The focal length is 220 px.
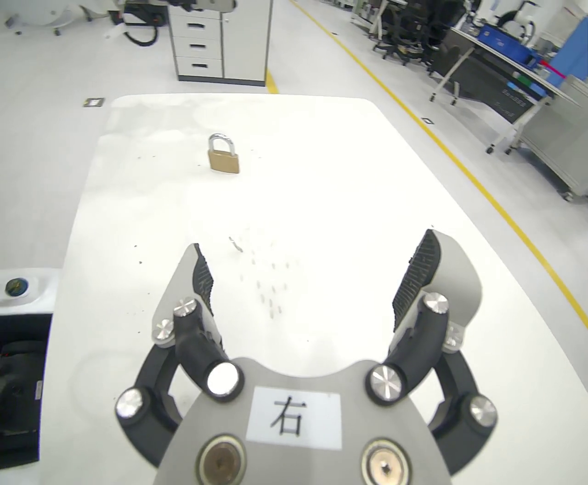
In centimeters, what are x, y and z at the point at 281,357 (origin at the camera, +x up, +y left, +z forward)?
(-12.7, 1.7, 21.3)

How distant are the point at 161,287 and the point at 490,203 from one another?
2.14 metres

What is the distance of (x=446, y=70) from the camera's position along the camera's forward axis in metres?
2.60

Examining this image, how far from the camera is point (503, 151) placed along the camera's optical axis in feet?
7.05

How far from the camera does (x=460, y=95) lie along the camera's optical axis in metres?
2.81

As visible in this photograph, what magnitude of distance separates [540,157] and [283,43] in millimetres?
3244

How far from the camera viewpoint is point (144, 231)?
0.27m

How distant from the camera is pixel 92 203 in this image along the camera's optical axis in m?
0.28

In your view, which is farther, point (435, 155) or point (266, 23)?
point (435, 155)

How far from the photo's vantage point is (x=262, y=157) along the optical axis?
1.256 ft

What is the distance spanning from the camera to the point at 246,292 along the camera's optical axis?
0.799 ft

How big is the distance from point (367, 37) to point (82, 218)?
16.650ft

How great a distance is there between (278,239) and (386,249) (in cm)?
15.3

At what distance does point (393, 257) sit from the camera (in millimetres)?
306

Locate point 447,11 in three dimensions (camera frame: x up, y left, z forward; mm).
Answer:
(3036, -2058, 2784)

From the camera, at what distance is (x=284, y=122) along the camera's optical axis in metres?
0.46

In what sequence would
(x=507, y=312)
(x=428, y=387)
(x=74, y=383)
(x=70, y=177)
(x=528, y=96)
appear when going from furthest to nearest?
(x=528, y=96) → (x=70, y=177) → (x=507, y=312) → (x=428, y=387) → (x=74, y=383)

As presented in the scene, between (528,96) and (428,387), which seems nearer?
(428,387)

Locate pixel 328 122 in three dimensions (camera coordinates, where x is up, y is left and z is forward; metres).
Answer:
(0.237, -0.066, 0.483)

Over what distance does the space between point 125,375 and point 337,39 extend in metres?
4.51

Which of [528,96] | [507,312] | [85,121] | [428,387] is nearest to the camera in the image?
[428,387]

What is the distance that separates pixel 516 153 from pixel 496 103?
0.57 meters

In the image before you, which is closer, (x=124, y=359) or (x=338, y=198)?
(x=124, y=359)
